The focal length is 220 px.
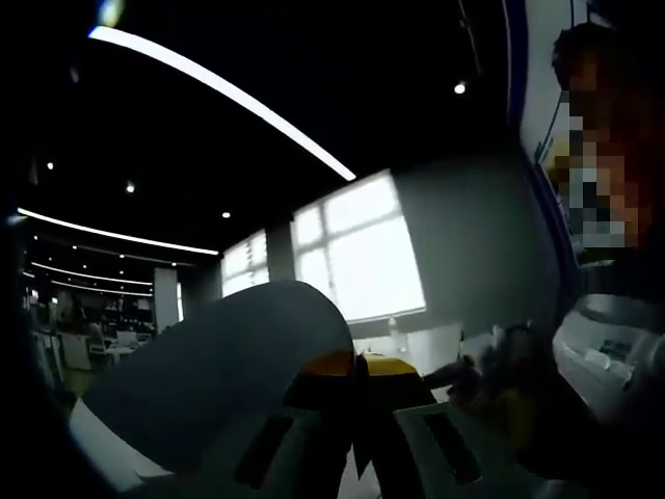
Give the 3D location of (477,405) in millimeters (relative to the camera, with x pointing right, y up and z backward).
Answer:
(200, -248, -241)

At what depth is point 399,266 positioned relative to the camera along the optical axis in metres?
2.42

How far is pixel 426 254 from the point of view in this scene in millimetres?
2267

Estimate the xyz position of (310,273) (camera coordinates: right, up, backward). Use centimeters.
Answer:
(-59.9, -32.9, -306.6)

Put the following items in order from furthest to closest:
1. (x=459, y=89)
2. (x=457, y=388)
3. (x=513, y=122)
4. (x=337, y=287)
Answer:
(x=337, y=287) > (x=513, y=122) > (x=459, y=89) > (x=457, y=388)

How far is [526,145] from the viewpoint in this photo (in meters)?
1.48

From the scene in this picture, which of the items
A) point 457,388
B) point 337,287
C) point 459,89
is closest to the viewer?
point 457,388

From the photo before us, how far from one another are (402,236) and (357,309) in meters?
1.03

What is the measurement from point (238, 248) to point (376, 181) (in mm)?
3113

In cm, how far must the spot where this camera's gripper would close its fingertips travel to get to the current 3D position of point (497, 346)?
26.7

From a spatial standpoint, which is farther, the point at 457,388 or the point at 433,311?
the point at 433,311

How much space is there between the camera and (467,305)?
6.453 feet

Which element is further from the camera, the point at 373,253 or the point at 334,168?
the point at 373,253

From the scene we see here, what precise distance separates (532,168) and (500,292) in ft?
4.40

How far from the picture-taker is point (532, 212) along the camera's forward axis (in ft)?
5.41

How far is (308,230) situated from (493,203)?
2480 millimetres

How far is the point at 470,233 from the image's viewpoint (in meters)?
2.03

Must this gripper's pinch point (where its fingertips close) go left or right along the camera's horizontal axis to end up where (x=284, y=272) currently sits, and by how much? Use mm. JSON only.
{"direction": "left", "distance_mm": 1066}

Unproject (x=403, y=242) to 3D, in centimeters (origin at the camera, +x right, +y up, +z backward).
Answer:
(57.7, 9.0, -241.9)

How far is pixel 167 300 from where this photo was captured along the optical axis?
3.78m

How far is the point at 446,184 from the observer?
2202 mm

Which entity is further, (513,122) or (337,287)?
(337,287)

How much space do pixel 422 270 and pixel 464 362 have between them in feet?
6.76

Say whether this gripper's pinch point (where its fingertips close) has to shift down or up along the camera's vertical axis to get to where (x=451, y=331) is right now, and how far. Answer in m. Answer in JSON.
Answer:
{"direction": "down", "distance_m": 0.534}

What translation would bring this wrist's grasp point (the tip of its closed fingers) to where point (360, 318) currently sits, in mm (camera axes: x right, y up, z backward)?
(97, -781, -2478)

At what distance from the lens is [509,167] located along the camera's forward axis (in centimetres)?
180.2

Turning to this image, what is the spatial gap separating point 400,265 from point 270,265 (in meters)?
2.20
